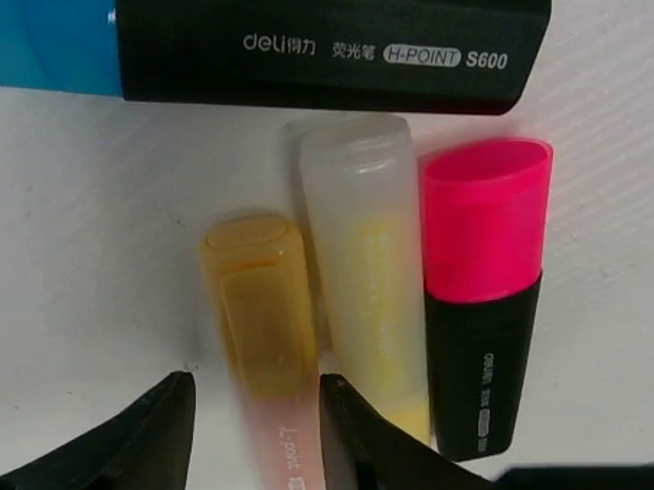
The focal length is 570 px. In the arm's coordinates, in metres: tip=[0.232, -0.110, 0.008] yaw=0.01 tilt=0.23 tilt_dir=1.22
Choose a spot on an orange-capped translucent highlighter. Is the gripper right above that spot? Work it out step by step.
Orange-capped translucent highlighter: at (262, 358)
Where the gripper would land: (255, 382)
Error right in the picture ≈ 0.002 m
Error up in the picture ≈ 0.015 m
Picture right, in the arm's axes = (cos(yaw), sin(yaw)) = (cos(0.01), sin(0.01)) = (1.000, 0.010)
Picture up, in the arm's axes = (-sin(yaw), cos(yaw)) = (-0.010, 1.000)
Move = error right × picture right + error up × picture up = 0.002 × (1.000, 0.010) + 0.015 × (-0.010, 1.000) = (0.002, 0.015) m
New position = tip + move = (0.232, -0.110) + (0.002, 0.015) = (0.234, -0.095) m
Length of the move = √(0.002² + 0.015²) = 0.015 m
Lined up (within 0.02 m)? 0.015 < 0.02, so yes
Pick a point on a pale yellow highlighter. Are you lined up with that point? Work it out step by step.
Pale yellow highlighter: at (368, 255)
Where the gripper would land: (255, 382)
Error right in the picture ≈ 0.026 m
Error up in the picture ≈ 0.040 m
Picture right, in the arm's axes = (cos(yaw), sin(yaw)) = (cos(0.01), sin(0.01)) = (1.000, 0.010)
Picture up, in the arm's axes = (-sin(yaw), cos(yaw)) = (-0.010, 1.000)
Move = error right × picture right + error up × picture up = 0.026 × (1.000, 0.010) + 0.040 × (-0.010, 1.000) = (0.026, 0.040) m
New position = tip + move = (0.232, -0.110) + (0.026, 0.040) = (0.258, -0.070) m
Length of the move = √(0.026² + 0.040²) = 0.048 m
Lined up (within 0.02 m)? 0.048 ≥ 0.02, so no
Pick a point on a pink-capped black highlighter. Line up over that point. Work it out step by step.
Pink-capped black highlighter: at (480, 299)
Where the gripper would land: (255, 382)
Error right in the picture ≈ 0.052 m
Error up in the picture ≈ 0.028 m
Picture right, in the arm's axes = (cos(yaw), sin(yaw)) = (cos(0.01), sin(0.01)) = (1.000, 0.010)
Picture up, in the arm's axes = (-sin(yaw), cos(yaw)) = (-0.010, 1.000)
Move = error right × picture right + error up × picture up = 0.052 × (1.000, 0.010) + 0.028 × (-0.010, 1.000) = (0.052, 0.029) m
New position = tip + move = (0.232, -0.110) + (0.052, 0.029) = (0.284, -0.081) m
Length of the move = √(0.052² + 0.029²) = 0.060 m
Already lined up (within 0.02 m)? 0.060 ≥ 0.02, so no
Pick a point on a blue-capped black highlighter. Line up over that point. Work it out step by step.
Blue-capped black highlighter: at (245, 33)
Where the gripper would land: (255, 382)
Error right in the picture ≈ 0.001 m
Error up in the picture ≈ 0.086 m
Picture right, in the arm's axes = (cos(yaw), sin(yaw)) = (cos(0.01), sin(0.01)) = (1.000, 0.010)
Picture up, in the arm's axes = (-sin(yaw), cos(yaw)) = (-0.010, 1.000)
Move = error right × picture right + error up × picture up = 0.001 × (1.000, 0.010) + 0.086 × (-0.010, 1.000) = (0.000, 0.086) m
New position = tip + move = (0.232, -0.110) + (0.000, 0.086) = (0.232, -0.024) m
Length of the move = √(0.000² + 0.086²) = 0.086 m
Already lined up (within 0.02 m)? 0.086 ≥ 0.02, so no
